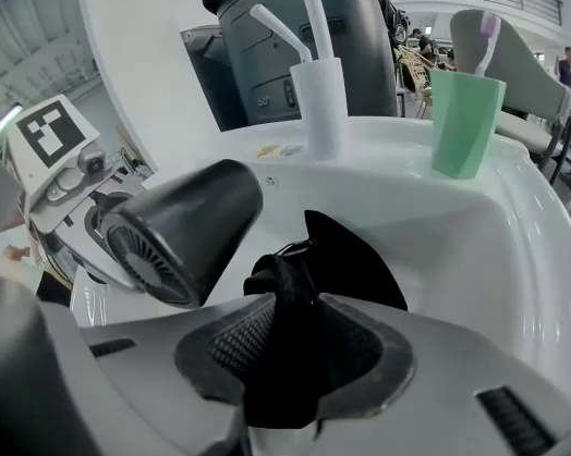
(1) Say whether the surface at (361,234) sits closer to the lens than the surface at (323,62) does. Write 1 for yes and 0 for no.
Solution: 0
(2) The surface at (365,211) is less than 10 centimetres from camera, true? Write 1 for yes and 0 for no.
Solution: 0
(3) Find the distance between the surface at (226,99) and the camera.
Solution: 65.8 centimetres
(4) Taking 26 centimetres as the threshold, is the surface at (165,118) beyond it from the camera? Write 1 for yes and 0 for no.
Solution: 1
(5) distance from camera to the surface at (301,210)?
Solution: 25.5 centimetres
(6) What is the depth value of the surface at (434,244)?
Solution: 14.3 centimetres
